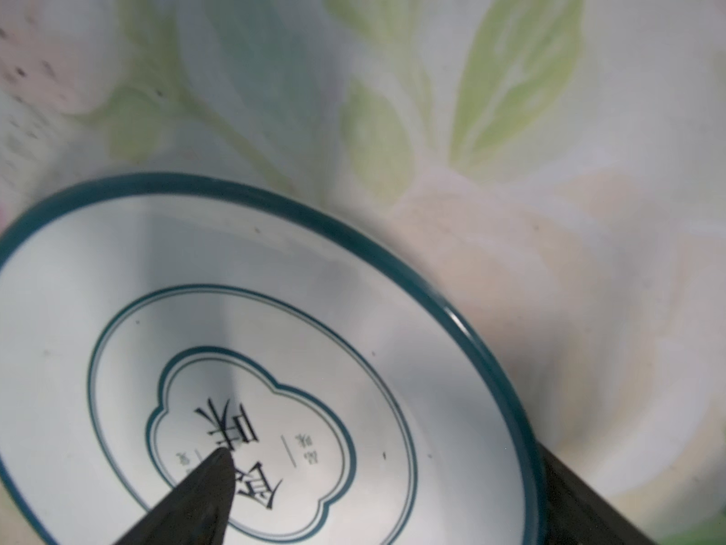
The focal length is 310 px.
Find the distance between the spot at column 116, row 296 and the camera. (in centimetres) 9.7
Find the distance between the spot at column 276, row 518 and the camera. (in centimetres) 11.1
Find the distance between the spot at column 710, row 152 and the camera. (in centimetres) 6.3
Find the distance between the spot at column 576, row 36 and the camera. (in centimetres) 6.3
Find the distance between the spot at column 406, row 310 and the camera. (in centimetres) 8.1
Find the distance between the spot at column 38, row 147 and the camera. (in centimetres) 9.2
